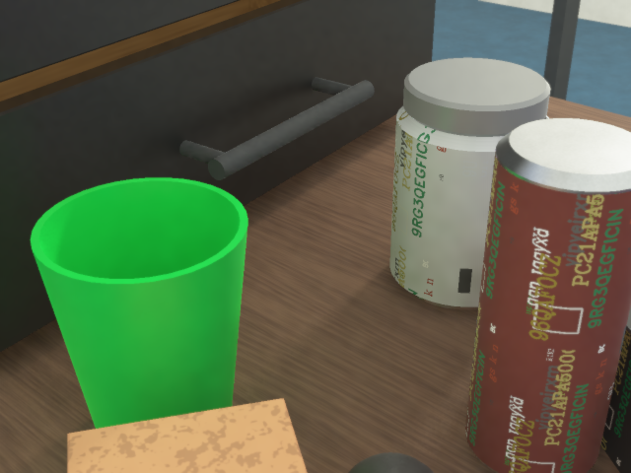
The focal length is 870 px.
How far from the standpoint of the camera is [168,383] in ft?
1.034

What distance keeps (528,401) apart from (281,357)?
0.432 feet

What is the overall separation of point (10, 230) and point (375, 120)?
0.292 m

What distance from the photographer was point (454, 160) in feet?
1.286

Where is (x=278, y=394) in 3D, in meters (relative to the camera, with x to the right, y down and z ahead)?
(-0.016, 0.070, 0.383)

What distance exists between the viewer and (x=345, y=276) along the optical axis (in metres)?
0.465

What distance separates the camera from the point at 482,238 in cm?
41.0

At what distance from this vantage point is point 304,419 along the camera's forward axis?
14.54 inches

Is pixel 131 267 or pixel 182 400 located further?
pixel 131 267

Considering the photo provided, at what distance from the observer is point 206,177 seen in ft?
1.517

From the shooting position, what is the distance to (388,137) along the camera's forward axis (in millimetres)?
623

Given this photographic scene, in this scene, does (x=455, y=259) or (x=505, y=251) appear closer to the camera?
(x=505, y=251)

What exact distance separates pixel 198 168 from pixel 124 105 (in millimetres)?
66

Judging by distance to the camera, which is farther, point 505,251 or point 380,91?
point 380,91

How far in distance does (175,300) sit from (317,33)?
0.260 meters

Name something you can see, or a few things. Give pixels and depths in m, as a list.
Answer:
- jar [453,170]: 0.395 m
- can [551,297]: 0.289 m
- cup [148,320]: 0.295 m

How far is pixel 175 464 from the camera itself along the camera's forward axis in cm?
26.8

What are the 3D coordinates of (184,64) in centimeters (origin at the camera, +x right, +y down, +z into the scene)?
(-6.4, -8.4, 42.3)
